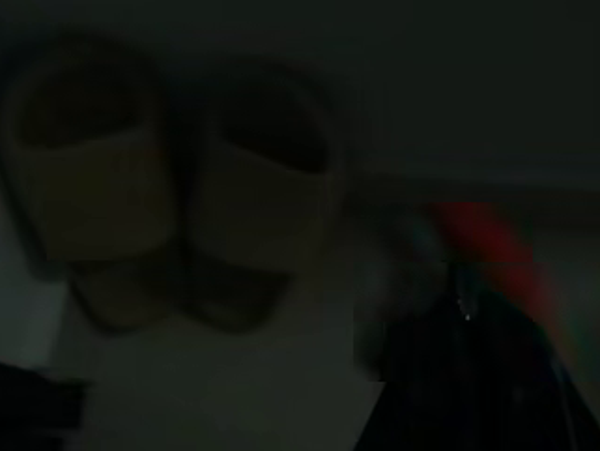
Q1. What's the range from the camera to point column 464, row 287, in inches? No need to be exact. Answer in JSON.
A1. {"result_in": 4}

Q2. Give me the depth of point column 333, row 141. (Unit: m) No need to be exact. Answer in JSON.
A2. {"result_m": 0.51}

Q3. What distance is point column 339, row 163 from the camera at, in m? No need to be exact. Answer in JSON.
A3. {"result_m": 0.51}

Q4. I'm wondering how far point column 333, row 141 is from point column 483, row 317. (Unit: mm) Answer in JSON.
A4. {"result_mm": 421}

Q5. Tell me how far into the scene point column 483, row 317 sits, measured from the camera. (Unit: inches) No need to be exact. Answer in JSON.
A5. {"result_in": 4}

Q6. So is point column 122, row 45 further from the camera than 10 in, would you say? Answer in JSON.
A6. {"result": true}

